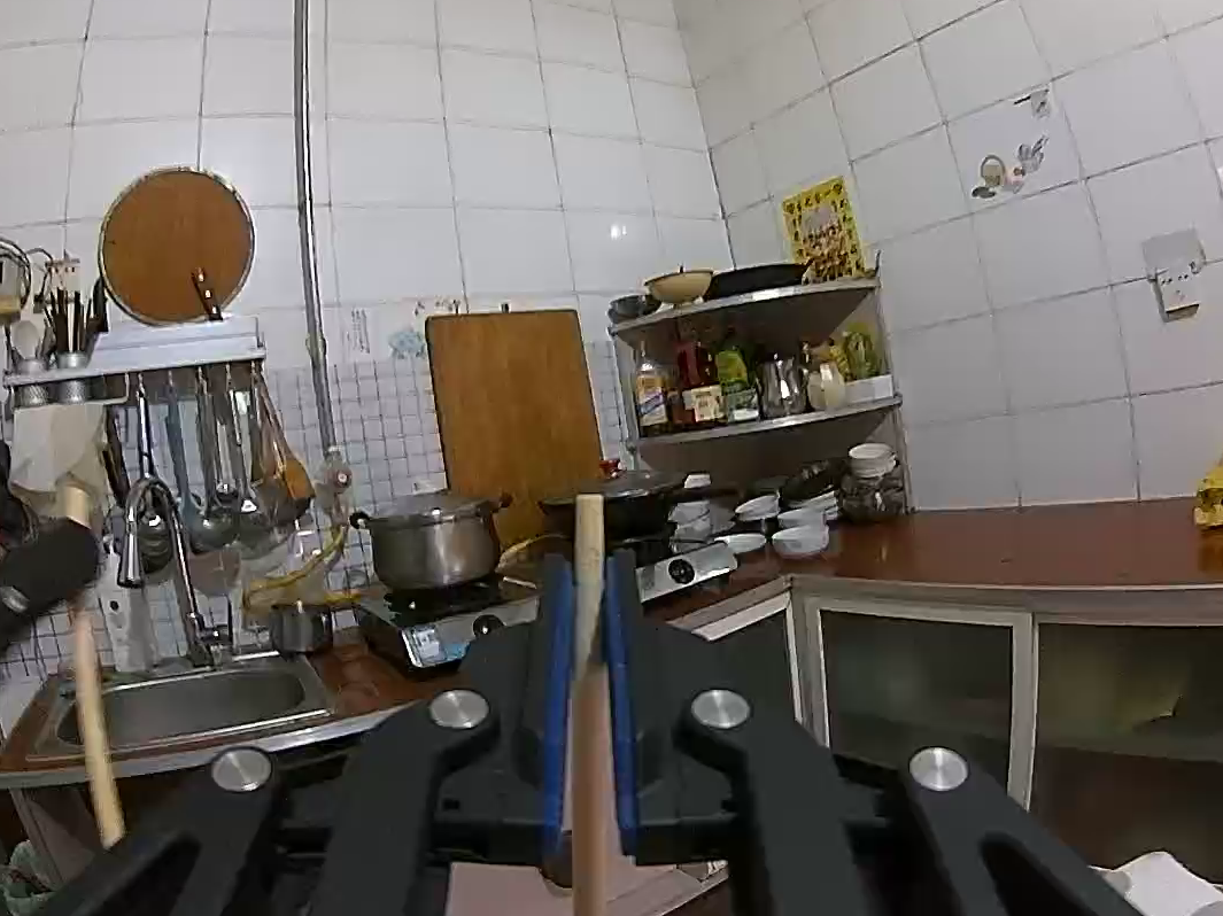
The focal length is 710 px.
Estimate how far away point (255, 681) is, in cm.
111.7
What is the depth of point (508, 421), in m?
1.748
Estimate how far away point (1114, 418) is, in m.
1.271
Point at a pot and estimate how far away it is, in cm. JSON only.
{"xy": [431, 543], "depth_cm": 123.1}
